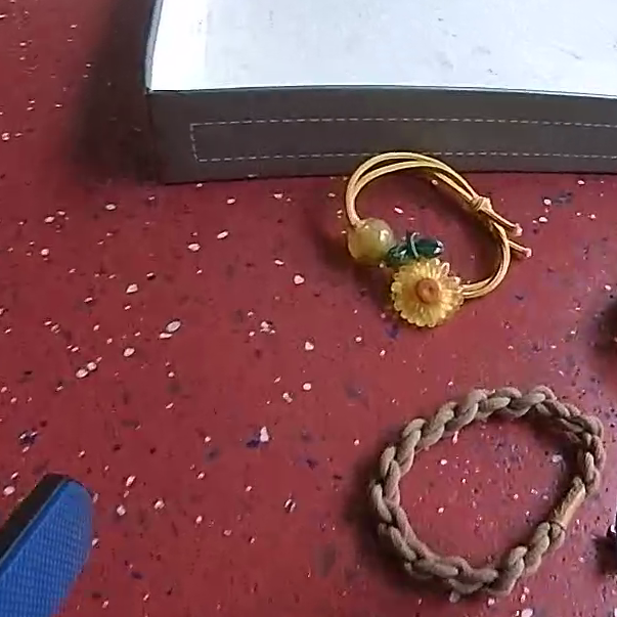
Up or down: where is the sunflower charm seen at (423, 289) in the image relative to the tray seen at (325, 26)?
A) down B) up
A) down
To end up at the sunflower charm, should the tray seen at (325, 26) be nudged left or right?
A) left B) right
B) right
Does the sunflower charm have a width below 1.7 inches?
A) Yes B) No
A) Yes
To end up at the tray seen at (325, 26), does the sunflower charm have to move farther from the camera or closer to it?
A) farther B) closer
A) farther
